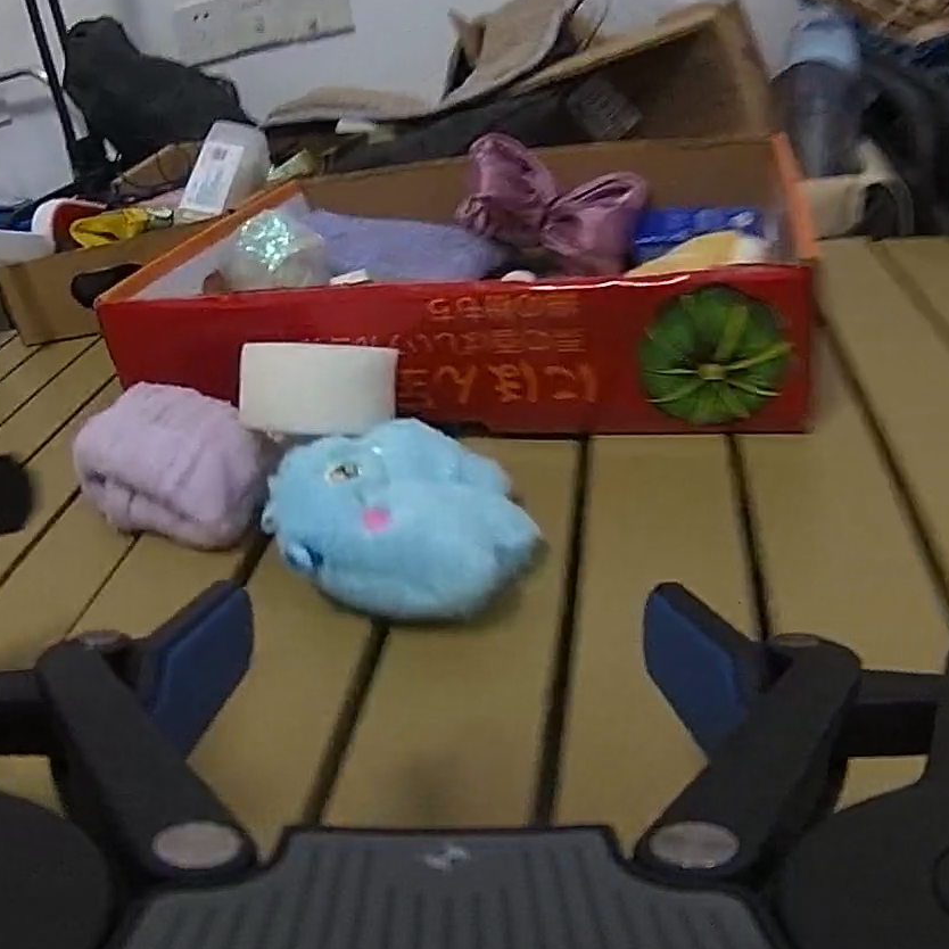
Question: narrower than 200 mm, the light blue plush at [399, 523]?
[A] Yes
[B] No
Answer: [A] Yes

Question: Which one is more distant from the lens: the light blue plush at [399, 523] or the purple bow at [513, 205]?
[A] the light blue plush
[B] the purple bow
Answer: [B] the purple bow

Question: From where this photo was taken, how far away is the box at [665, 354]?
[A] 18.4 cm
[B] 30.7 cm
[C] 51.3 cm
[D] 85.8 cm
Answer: [B] 30.7 cm

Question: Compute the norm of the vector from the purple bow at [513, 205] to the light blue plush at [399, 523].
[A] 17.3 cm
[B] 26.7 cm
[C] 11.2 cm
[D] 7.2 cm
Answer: [B] 26.7 cm

